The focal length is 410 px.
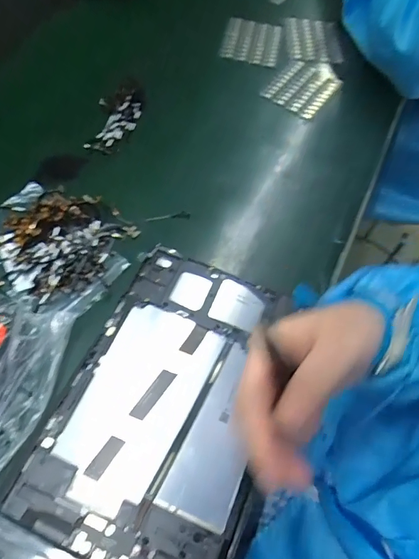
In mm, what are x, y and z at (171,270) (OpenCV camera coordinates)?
(-34, -7, 371)

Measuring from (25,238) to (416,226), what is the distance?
2.461 ft

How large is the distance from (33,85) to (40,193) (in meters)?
0.733

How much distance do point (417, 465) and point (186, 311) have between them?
0.215 m

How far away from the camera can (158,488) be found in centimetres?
27.7

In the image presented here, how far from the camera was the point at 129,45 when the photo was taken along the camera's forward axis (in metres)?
0.777

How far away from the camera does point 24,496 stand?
0.880ft

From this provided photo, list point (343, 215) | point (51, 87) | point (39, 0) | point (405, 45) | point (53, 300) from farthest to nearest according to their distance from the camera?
1. point (51, 87)
2. point (39, 0)
3. point (405, 45)
4. point (343, 215)
5. point (53, 300)

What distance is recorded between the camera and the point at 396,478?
32.9 centimetres

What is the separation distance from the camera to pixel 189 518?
27.4cm

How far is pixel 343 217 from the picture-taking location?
462 mm

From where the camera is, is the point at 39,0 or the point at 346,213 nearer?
the point at 346,213

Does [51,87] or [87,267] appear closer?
[87,267]

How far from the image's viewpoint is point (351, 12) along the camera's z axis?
25.51 inches

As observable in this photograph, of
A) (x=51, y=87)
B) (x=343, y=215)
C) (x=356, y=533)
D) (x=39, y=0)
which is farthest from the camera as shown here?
(x=51, y=87)

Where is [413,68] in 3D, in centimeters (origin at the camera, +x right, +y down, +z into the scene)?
(25.4, -26.3, 53.6)

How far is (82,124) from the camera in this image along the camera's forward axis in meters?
1.083

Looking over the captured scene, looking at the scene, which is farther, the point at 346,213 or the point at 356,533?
the point at 346,213

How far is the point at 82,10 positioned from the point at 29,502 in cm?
80.4

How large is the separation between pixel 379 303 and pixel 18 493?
10.66 inches

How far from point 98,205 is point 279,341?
0.959 feet

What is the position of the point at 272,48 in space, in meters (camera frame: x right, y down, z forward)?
(0.098, -0.359, 0.662)

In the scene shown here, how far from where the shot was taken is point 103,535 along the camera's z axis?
0.261 m
